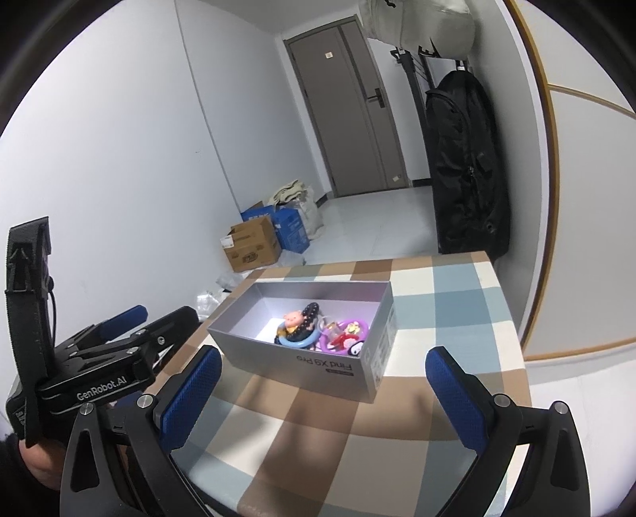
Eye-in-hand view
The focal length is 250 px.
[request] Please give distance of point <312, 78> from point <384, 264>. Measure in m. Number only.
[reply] 2.573
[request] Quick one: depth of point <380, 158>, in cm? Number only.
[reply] 226.7
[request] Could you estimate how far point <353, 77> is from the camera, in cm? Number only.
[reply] 182.1
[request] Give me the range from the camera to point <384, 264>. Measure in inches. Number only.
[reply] 15.1
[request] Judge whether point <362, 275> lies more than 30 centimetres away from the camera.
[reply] yes
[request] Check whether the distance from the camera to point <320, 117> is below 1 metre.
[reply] no
